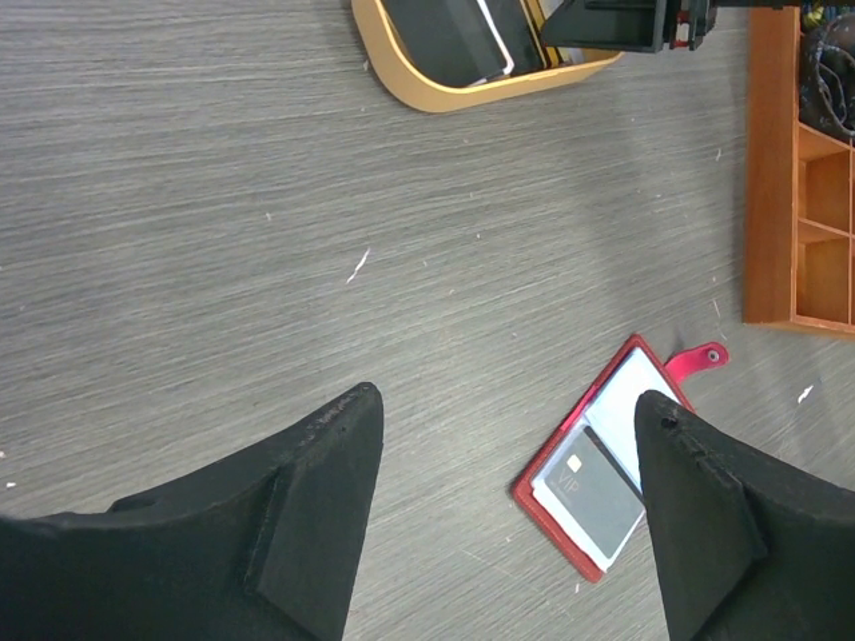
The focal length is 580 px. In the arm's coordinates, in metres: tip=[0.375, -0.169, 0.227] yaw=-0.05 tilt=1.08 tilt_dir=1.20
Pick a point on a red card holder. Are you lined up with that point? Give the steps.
Red card holder: pixel (706, 357)
Going straight down, the gripper lands at: (321, 391)
Offset right in the picture: about 0.287 m
Offset up in the picture: about 0.027 m
Picture right, in the arm's axes = (cos(yaw), sin(yaw)) = (cos(-0.05), sin(-0.05)) = (0.999, -0.050)
Picture up, in the arm's axes = (-sin(yaw), cos(yaw)) = (0.050, 0.999)
Move = offset right * picture right + offset up * picture up = 0.287 * (0.999, -0.050) + 0.027 * (0.050, 0.999) = (0.288, 0.013) m
New position = tip + move = (0.375, -0.169) + (0.288, 0.013) = (0.663, -0.156) m
Distance to move = sqrt(0.288^2 + 0.013^2) = 0.288 m
Lined up (within 0.02 m)? 0.288 >= 0.02, so no
